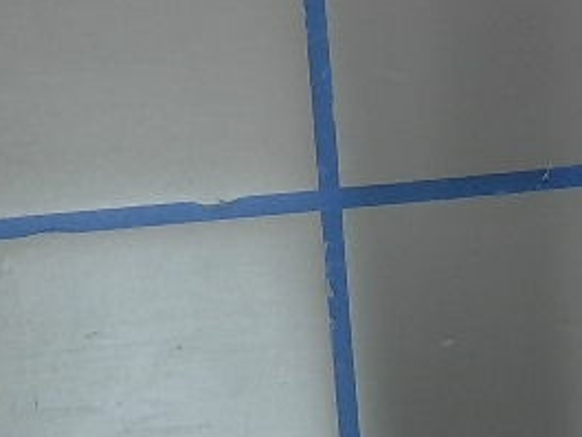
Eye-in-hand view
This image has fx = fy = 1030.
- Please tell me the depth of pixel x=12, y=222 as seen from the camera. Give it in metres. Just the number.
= 0.493
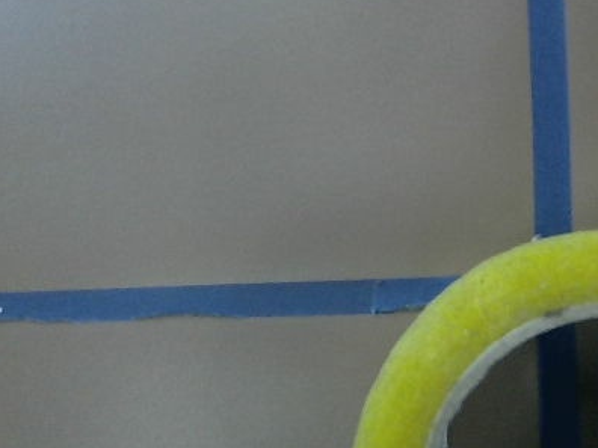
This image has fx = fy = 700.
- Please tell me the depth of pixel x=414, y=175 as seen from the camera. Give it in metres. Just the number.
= 0.200
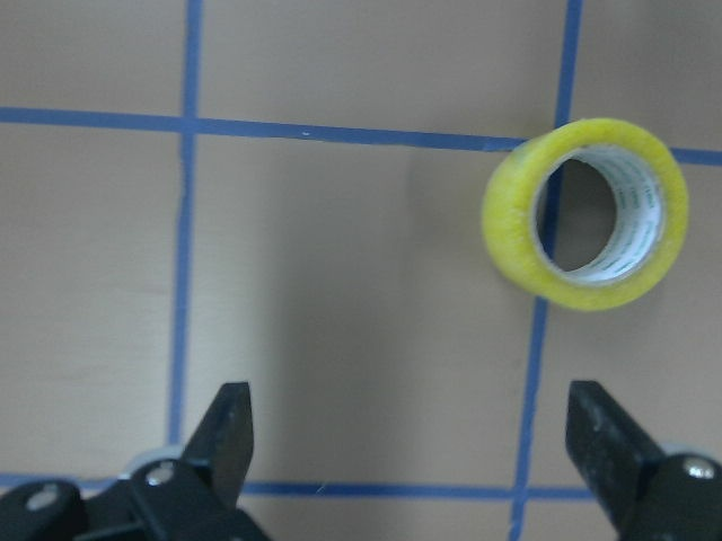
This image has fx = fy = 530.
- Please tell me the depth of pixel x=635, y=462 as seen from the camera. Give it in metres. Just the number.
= 0.107
